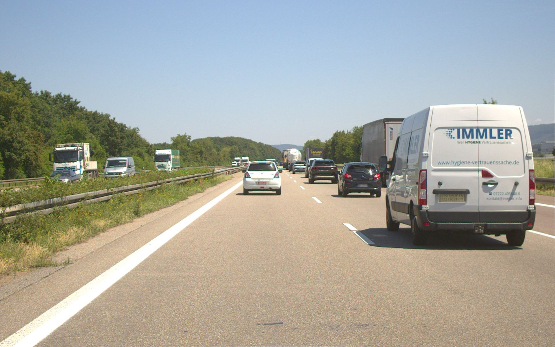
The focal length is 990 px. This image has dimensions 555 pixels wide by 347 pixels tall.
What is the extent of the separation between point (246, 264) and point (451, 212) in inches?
142

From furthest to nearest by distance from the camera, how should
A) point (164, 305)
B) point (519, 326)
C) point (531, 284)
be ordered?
1. point (531, 284)
2. point (164, 305)
3. point (519, 326)

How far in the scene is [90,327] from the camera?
350 inches

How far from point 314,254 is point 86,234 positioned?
198 inches

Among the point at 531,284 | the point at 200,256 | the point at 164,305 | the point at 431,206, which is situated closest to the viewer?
the point at 164,305

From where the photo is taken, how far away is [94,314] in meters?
9.45

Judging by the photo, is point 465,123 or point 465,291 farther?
point 465,123

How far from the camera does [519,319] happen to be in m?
9.46

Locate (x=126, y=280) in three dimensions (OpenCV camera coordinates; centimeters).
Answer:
(-183, 135, 1214)

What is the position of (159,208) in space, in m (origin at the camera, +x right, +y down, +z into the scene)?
(-3.39, 1.10, 28.82)

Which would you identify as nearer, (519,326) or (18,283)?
(519,326)

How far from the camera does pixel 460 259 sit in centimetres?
1485

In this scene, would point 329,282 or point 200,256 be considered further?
point 200,256

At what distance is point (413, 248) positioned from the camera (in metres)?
16.6

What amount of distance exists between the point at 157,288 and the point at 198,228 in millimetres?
9773

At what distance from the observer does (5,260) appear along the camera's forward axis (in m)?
13.5

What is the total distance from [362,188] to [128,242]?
2386 centimetres

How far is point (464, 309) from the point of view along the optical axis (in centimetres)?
1001

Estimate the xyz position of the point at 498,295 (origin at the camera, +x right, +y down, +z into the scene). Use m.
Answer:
(2.46, 1.38, 10.94)

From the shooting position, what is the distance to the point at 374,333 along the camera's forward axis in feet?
28.1

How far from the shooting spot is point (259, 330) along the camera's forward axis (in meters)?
8.69

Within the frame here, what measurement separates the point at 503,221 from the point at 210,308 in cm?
713

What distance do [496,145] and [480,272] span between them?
10.4 ft
